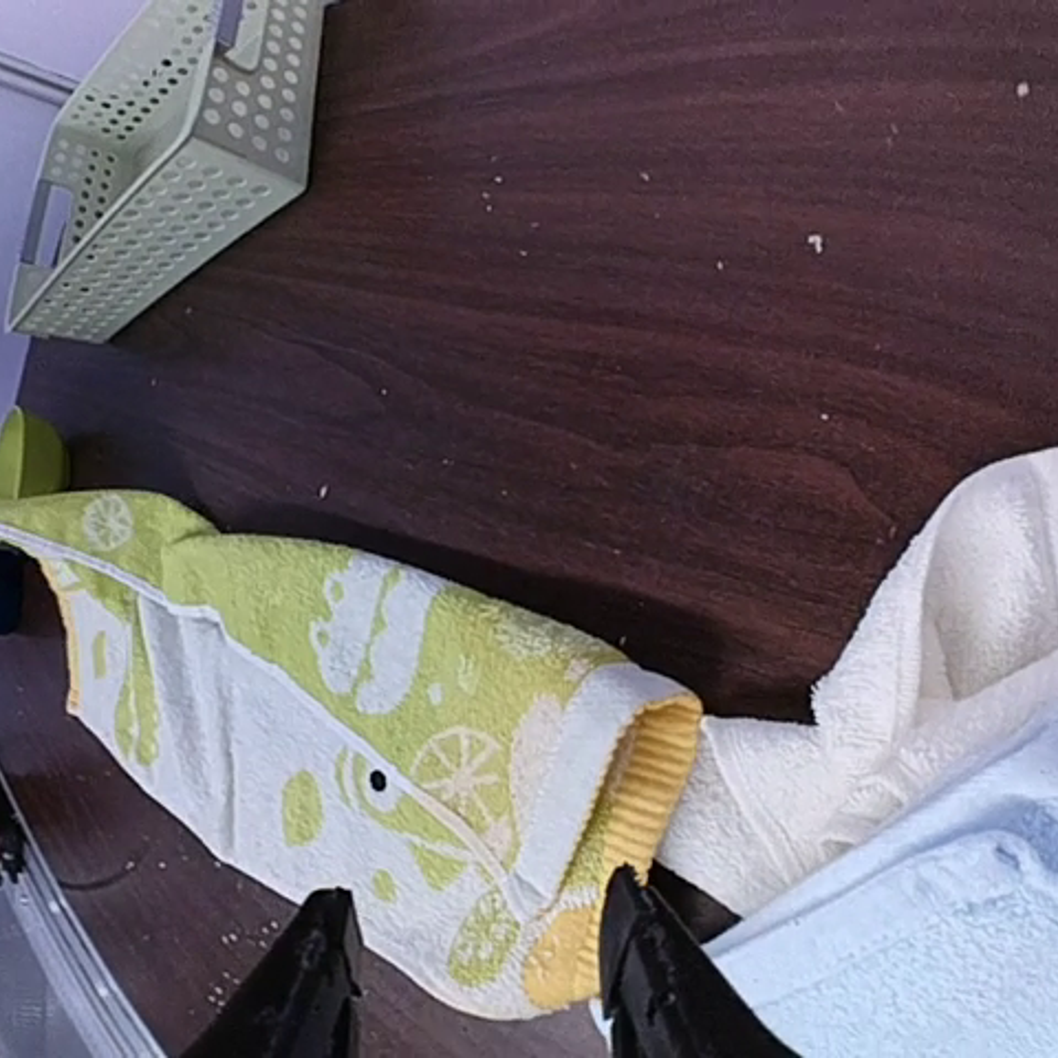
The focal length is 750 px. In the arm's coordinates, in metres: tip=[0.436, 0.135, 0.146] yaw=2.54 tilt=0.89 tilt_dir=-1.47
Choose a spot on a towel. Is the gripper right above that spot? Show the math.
Towel: pixel (373, 728)
Going straight down, the gripper lands at: (746, 804)
Offset right in the picture ≈ -0.153 m
Offset up in the picture ≈ 0.019 m
Picture right, in the arm's axes = (cos(yaw), sin(yaw)) = (cos(2.54), sin(2.54)) = (-0.824, 0.566)
Picture up, in the arm's axes = (-sin(yaw), cos(yaw)) = (-0.566, -0.824)
Move = offset right × picture right + offset up × picture up = -0.153 × (-0.824, 0.566) + 0.019 × (-0.566, -0.824) = (0.115, -0.102) m
Goal = tip + move = (0.436, 0.135) + (0.115, -0.102) = (0.551, 0.033) m
Distance to move = √(0.115² + (-0.102)²) = 0.154 m
Lined up (within 0.02 m)? 0.154 ≥ 0.02, so no
